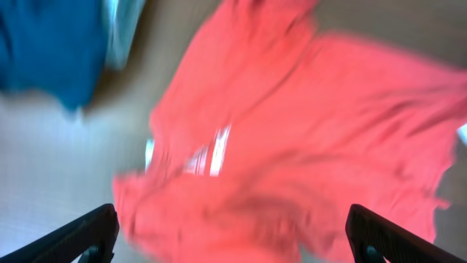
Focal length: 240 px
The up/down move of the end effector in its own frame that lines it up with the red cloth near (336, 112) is 81 millimetres down.
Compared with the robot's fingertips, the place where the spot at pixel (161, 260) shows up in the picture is lower.
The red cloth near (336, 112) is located 381 millimetres from the end effector's fingertips.
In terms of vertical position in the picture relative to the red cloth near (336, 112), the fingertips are further down.
